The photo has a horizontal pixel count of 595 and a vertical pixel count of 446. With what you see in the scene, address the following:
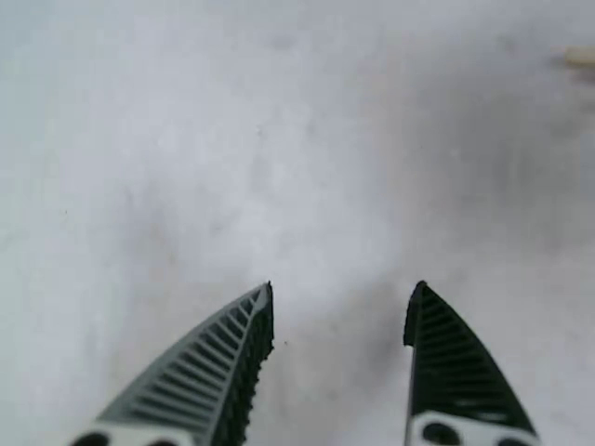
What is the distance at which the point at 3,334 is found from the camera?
7.93 inches

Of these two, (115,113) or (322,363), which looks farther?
(115,113)

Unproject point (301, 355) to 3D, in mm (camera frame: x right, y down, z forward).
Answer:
(2, 46, 146)

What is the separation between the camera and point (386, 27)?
15.9 cm

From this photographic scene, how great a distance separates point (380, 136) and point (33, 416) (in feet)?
0.630

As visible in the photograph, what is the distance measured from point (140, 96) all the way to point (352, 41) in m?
0.101

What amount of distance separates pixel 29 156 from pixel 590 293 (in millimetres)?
248

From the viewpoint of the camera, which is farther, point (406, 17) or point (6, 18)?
point (6, 18)

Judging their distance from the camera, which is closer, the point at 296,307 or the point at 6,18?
the point at 296,307

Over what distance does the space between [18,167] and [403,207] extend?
197 mm

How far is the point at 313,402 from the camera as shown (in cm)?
14.4

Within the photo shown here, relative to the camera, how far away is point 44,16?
231 millimetres

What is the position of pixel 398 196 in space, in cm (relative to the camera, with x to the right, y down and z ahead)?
(3.5, -1.0, 14.6)

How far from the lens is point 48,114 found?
0.217 m

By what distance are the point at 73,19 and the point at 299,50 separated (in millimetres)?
136

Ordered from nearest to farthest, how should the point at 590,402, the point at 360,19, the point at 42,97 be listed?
the point at 590,402 < the point at 360,19 < the point at 42,97

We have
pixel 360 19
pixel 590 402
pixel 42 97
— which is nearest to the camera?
pixel 590 402

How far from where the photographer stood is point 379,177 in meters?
0.150

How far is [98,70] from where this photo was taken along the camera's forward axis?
0.210m

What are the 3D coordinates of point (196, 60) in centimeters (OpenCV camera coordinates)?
(-4.5, -7.3, 18.8)

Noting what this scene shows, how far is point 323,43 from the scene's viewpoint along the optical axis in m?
0.164

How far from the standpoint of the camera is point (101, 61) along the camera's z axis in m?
0.211

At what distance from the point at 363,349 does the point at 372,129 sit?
78mm
